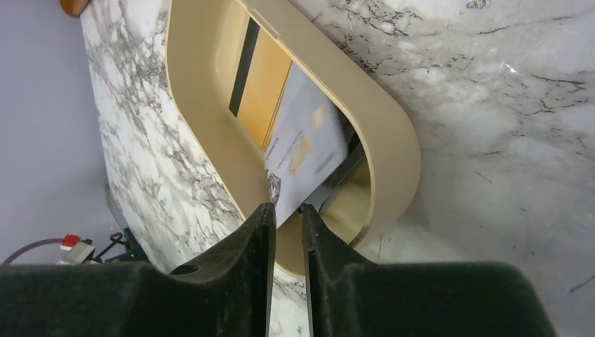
The jaws are nearer to one of the tan tray at column 382, row 134 and the pale card at column 309, row 152, namely the pale card.
